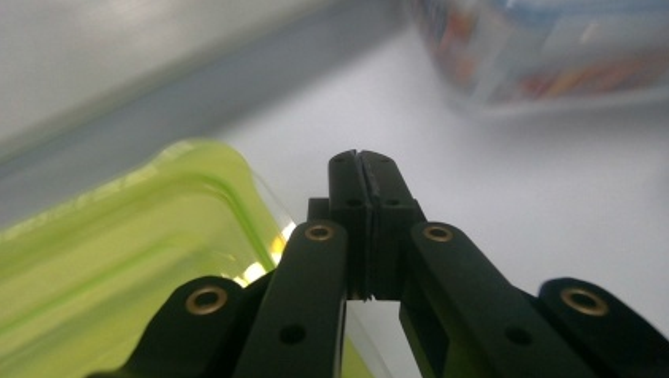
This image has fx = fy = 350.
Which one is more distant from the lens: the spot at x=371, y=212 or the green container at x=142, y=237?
The green container at x=142, y=237.
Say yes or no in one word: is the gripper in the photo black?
Yes
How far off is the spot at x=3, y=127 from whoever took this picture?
14.6 cm.
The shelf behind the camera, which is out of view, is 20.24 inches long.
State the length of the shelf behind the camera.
The shelf behind the camera is 20.24 inches long.
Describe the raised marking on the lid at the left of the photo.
Raised ridges along its edges
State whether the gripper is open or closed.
Closed
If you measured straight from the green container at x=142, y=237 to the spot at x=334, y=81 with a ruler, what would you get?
12.5 cm.
